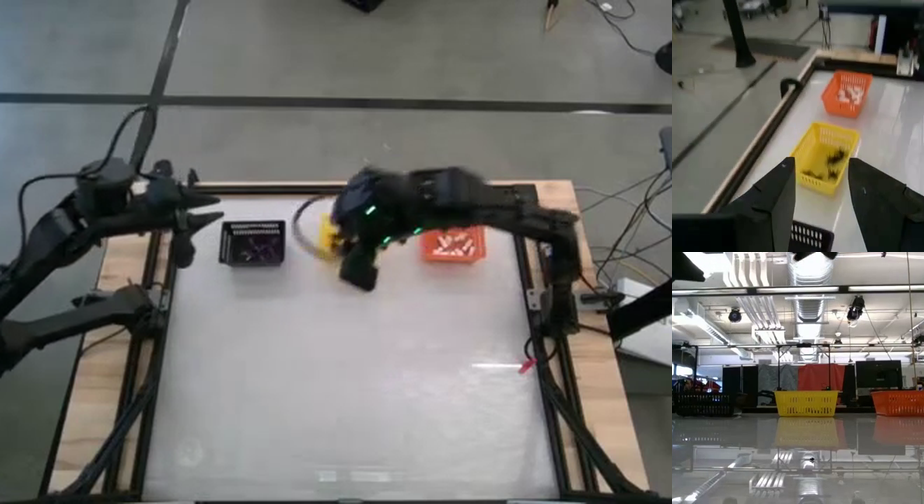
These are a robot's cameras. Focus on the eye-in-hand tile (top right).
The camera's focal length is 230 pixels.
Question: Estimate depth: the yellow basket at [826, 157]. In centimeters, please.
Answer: 51.1cm

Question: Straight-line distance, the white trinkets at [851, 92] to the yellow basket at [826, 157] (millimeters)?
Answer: 265mm

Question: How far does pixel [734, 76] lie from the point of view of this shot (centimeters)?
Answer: 270.2cm

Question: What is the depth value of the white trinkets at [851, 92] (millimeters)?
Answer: 687mm

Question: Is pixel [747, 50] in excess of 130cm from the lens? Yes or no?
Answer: yes

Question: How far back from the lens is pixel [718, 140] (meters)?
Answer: 1.898m

